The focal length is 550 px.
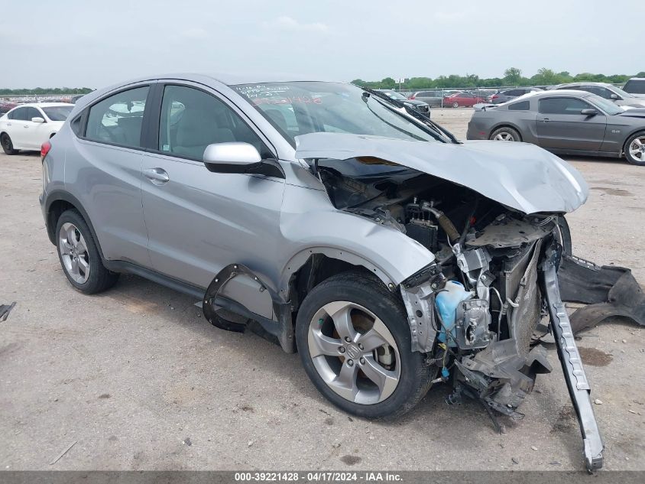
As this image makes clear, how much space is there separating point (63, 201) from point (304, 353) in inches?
116

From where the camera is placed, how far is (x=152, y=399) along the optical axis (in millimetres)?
3355

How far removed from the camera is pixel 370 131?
382 cm

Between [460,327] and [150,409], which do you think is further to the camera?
[150,409]

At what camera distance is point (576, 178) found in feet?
11.3

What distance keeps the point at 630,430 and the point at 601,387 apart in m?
0.44

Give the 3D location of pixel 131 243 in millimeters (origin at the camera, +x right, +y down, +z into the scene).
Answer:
(-1451, 12, 4218)

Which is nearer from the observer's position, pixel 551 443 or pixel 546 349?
pixel 551 443

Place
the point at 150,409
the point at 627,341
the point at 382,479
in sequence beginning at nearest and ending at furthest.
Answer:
the point at 382,479 < the point at 150,409 < the point at 627,341

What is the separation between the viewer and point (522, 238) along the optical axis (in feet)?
9.97

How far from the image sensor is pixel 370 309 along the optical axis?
9.43ft

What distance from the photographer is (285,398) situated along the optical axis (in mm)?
3334

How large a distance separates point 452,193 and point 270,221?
112 cm

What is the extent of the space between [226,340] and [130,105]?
1.97 metres

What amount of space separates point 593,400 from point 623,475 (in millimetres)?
677

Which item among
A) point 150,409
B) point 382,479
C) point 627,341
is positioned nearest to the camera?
point 382,479

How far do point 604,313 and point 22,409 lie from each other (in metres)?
3.92

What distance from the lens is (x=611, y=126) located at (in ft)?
37.3

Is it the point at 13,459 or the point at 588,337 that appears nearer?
the point at 13,459

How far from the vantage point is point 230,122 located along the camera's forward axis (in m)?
3.62

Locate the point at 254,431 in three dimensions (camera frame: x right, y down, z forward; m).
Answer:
(-0.37, 1.04, 3.03)

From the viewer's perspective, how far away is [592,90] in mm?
17444

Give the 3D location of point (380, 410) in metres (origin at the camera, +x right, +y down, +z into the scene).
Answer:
(0.31, 0.91, 2.99)
